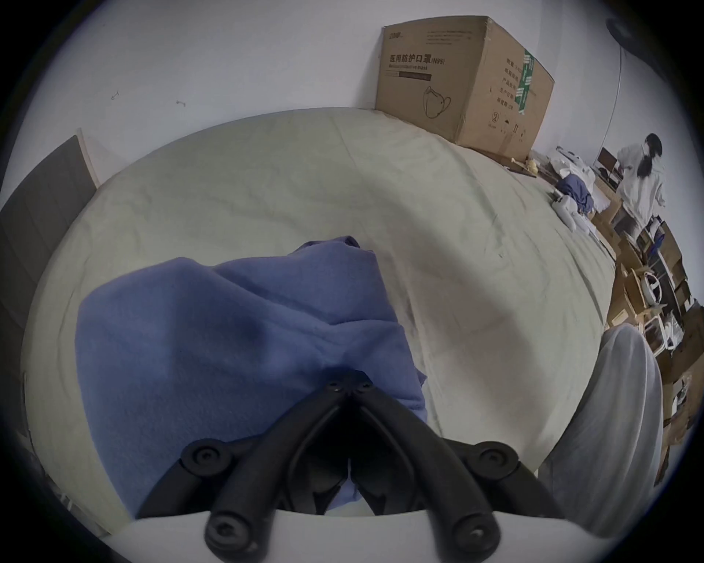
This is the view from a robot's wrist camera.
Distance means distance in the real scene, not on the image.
The Euclidean distance from the spot at pixel 525,202 to the spot at pixel 493,386 measures 16.1 inches.
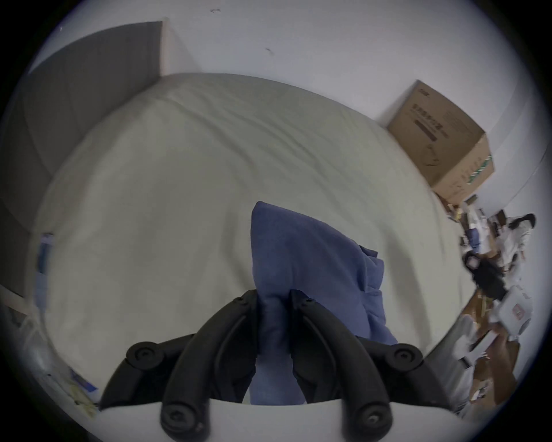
The Euclidean distance from the spot at pixel 386,161 to the spot at pixel 281,178 measures 19.5 inches.
